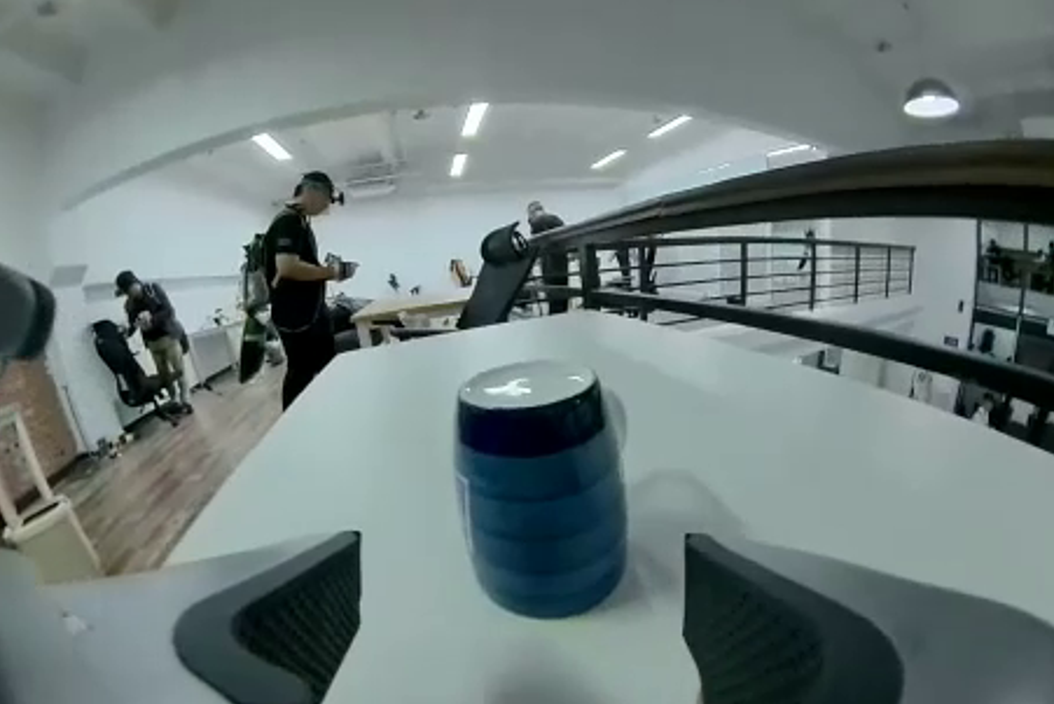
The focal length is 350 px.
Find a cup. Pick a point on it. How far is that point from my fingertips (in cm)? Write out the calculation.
Where the fingertips would meet: at (498, 535), depth ~ 10.7 cm
Cup: at (541, 487), depth ~ 11.7 cm
Forward = object depth - fingertip depth = 11.7 - 10.7 = 1.0 cm
Right of the fingertips ~ 1.4 cm
Down from the fingertips ~ -1.3 cm
Distance = sqrt(forward**2 + right**2 + down**2) = sqrt(1.0**2 + 1.4**2 + (-1.3)**2) = 2.2 cm
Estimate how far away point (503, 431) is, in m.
0.116
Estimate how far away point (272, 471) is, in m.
0.268
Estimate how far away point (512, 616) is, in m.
0.135
